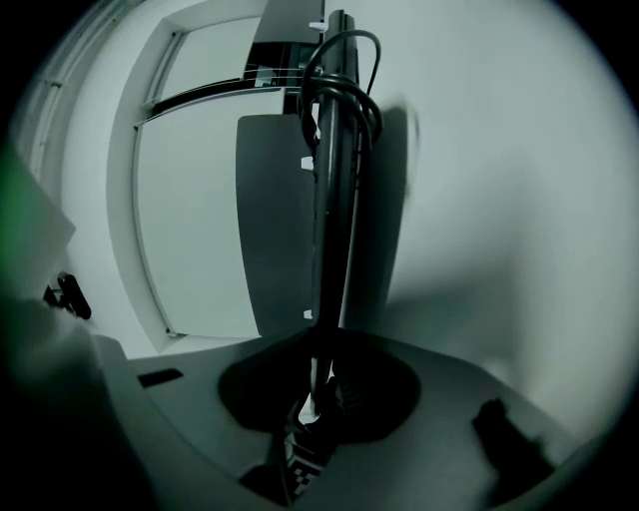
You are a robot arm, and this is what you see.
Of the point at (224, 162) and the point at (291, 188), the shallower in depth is the point at (291, 188).
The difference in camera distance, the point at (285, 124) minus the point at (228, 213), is -8 inches.
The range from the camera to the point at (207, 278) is 25 inches.
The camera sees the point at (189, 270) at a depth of 24 inches.
